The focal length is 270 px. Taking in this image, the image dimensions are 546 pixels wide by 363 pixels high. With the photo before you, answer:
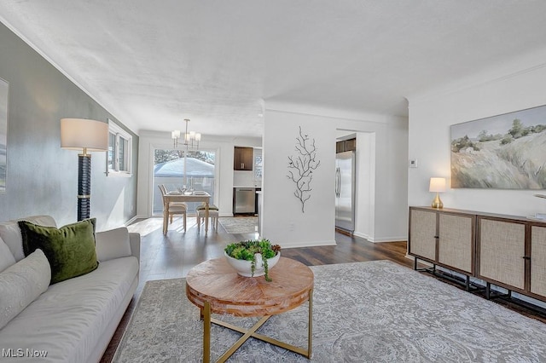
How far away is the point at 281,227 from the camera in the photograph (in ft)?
14.4

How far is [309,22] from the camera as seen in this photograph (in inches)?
85.6

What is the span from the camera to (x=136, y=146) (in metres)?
6.84

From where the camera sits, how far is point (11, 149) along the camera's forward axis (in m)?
2.10

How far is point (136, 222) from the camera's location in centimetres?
638

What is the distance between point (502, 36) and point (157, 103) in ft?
15.2

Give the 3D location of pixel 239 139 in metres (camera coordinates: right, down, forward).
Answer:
(-1.02, -1.28, 8.05)

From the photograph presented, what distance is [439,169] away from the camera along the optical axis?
11.8ft

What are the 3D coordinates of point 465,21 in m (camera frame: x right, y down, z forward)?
(1.55, -1.29, 2.13)

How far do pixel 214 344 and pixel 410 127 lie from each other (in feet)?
12.8

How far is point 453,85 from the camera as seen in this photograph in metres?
3.38

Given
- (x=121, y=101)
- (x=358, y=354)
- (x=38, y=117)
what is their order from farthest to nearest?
(x=121, y=101), (x=38, y=117), (x=358, y=354)

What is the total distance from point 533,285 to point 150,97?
203 inches

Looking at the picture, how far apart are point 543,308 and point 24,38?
5148mm

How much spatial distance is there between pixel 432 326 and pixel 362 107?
3510mm

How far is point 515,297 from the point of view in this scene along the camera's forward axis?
2609 millimetres

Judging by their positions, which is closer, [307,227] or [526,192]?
[526,192]

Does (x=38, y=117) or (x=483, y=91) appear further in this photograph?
(x=483, y=91)

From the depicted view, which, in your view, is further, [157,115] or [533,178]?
[157,115]

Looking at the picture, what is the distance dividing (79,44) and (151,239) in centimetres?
315

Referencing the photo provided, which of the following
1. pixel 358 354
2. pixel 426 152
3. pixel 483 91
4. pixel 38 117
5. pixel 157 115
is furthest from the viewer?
pixel 157 115

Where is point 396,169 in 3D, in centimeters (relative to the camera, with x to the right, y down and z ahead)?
(236, -22, 508)

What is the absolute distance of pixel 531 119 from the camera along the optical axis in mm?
2621
